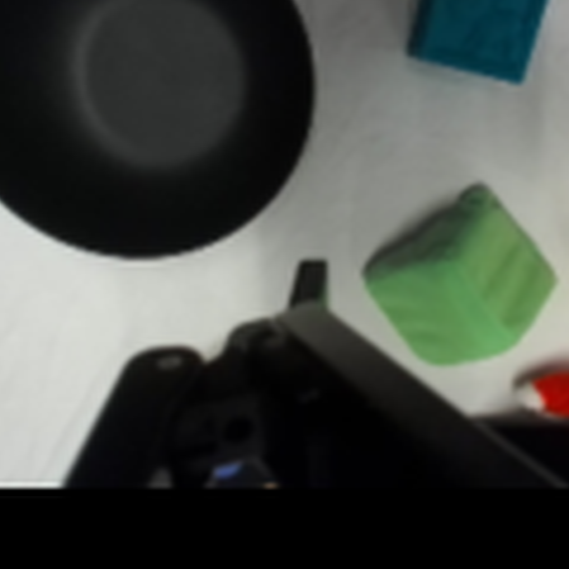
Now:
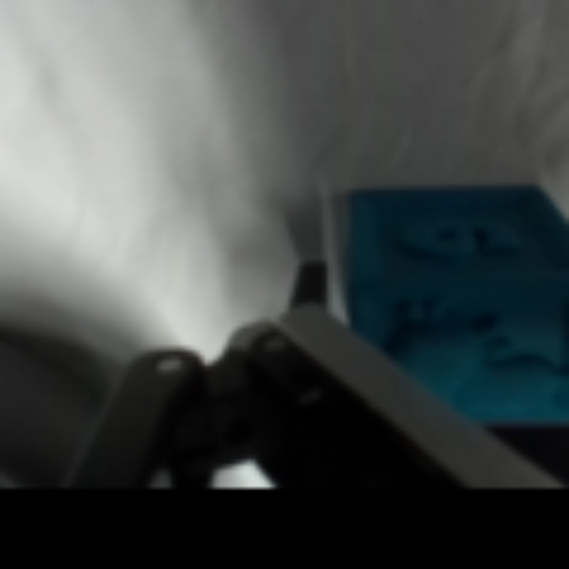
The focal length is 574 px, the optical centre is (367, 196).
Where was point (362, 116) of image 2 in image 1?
out of view
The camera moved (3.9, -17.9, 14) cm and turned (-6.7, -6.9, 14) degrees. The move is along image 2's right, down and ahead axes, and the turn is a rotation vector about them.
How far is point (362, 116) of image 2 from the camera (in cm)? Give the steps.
In image 1: out of view, so can't triangulate
Estimated depth: about 15.8 cm
